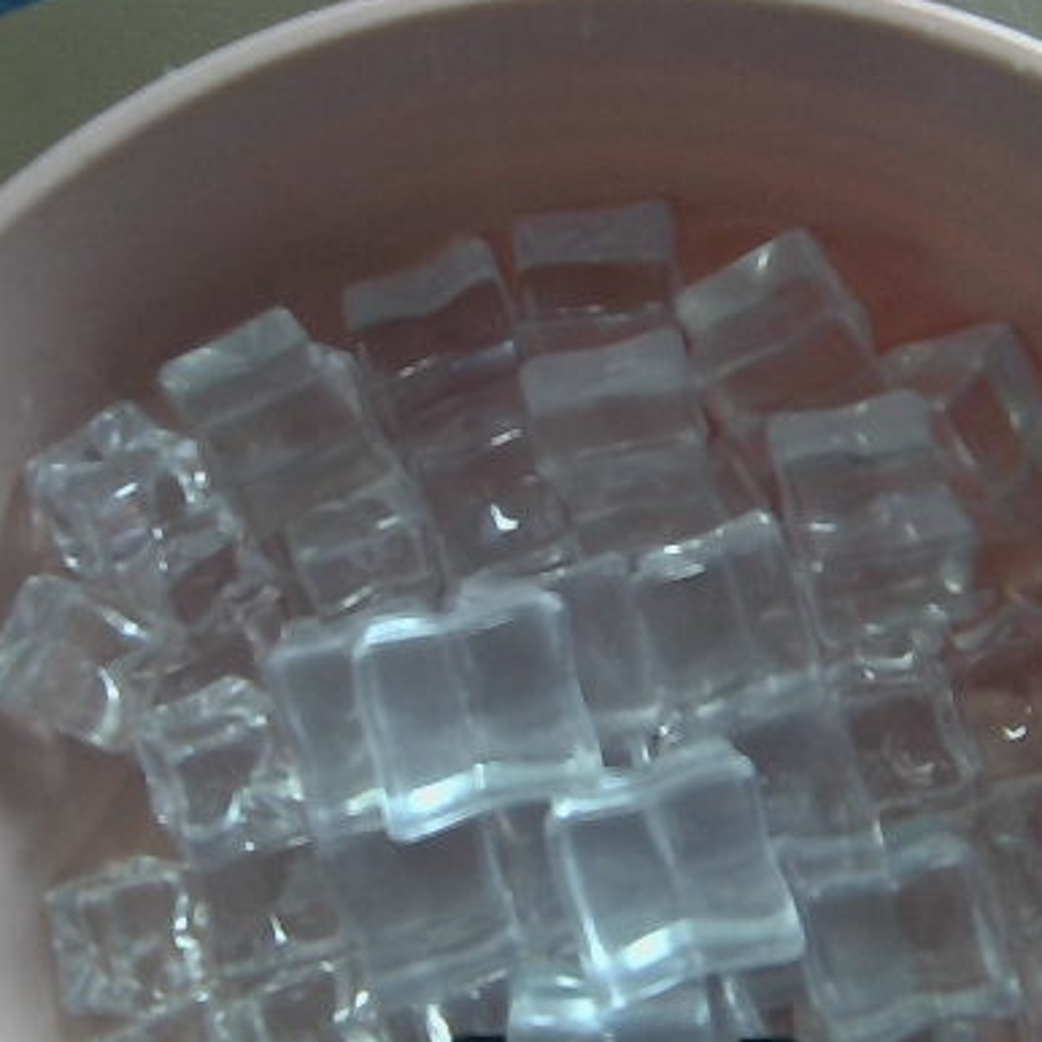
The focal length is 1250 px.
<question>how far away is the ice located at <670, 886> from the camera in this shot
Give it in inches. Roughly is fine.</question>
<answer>6 inches</answer>
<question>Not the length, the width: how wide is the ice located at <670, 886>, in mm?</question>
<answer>26 millimeters</answer>
